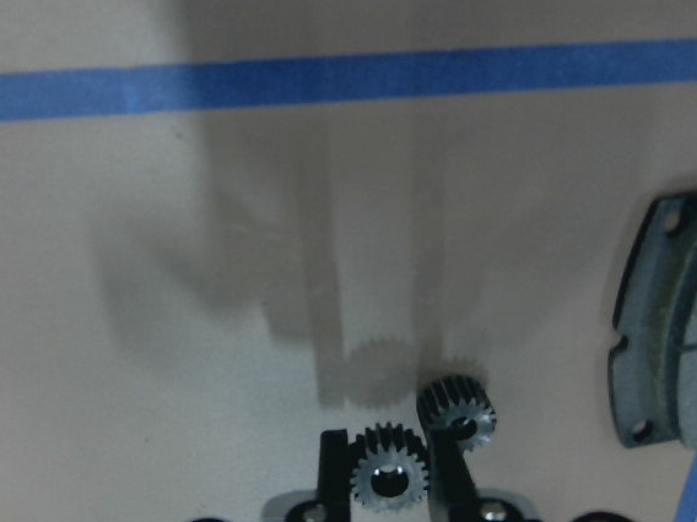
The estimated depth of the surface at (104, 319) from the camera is 0.147 m.
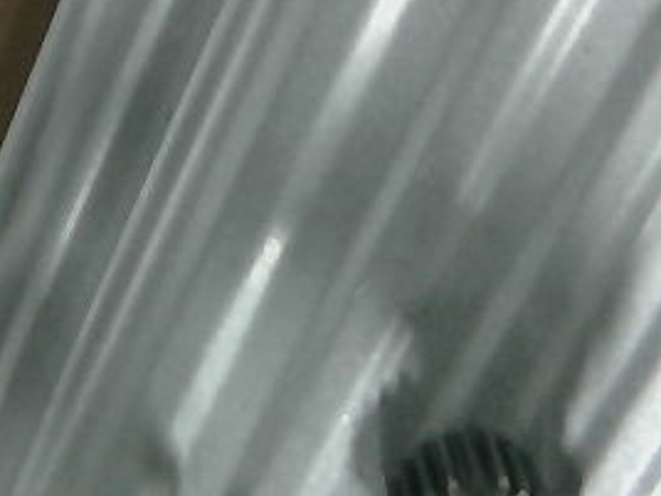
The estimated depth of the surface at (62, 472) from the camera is 0.157 m.
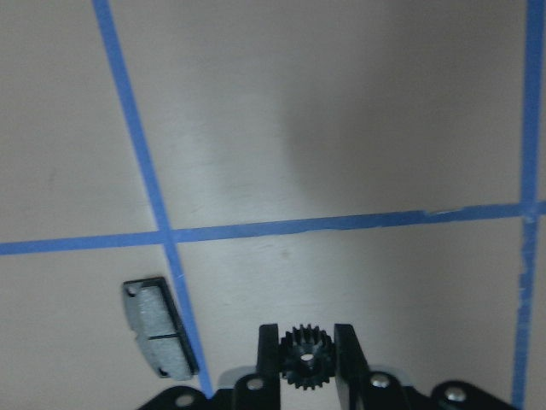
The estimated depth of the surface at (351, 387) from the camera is 0.115 m.
